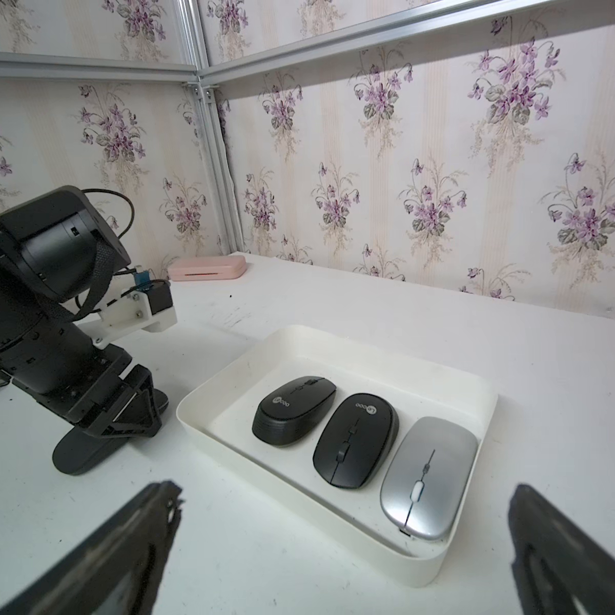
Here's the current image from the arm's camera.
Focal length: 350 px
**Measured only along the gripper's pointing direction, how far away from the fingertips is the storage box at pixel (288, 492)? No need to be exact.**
I'd say 0.11 m.

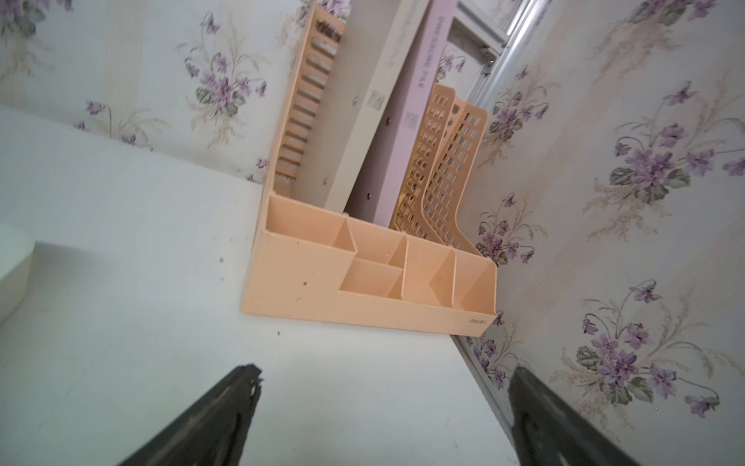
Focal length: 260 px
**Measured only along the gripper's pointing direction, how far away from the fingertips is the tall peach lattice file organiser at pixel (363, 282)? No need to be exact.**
I'd say 0.18 m.

